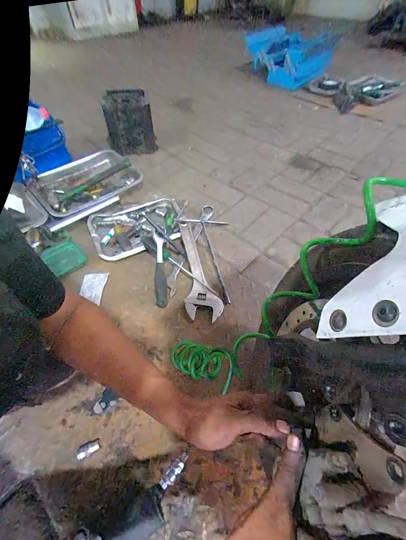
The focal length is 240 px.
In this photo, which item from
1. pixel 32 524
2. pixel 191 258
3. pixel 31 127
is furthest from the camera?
pixel 31 127

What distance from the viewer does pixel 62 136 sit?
2.990 feet

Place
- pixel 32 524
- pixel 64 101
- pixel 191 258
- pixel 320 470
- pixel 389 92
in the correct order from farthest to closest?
pixel 389 92, pixel 64 101, pixel 191 258, pixel 32 524, pixel 320 470

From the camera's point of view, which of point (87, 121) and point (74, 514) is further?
point (87, 121)

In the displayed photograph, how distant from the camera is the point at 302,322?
36.3 cm

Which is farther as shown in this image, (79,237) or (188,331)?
(79,237)

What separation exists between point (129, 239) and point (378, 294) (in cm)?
68.0

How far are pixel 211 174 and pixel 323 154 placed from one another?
0.566 meters

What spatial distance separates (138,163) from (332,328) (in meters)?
1.023

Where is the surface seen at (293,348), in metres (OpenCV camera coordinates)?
(0.140, 0.123, 0.369)

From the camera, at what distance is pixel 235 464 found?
1.475 feet

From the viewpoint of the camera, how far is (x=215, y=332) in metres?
0.599

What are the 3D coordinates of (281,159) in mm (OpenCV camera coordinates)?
(337, -476, 1034)

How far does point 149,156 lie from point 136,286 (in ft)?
2.087

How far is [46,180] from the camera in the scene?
86.8cm

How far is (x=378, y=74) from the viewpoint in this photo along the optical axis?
68.97 inches

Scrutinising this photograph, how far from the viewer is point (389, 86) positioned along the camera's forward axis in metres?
1.668

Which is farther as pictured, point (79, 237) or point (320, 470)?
point (79, 237)

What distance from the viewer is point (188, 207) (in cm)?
88.8

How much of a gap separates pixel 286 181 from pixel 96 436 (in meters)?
1.087

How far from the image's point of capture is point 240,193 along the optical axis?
943mm

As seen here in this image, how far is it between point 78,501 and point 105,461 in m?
0.065

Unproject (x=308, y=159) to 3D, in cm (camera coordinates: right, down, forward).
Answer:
(50.0, -52.6, 114.6)
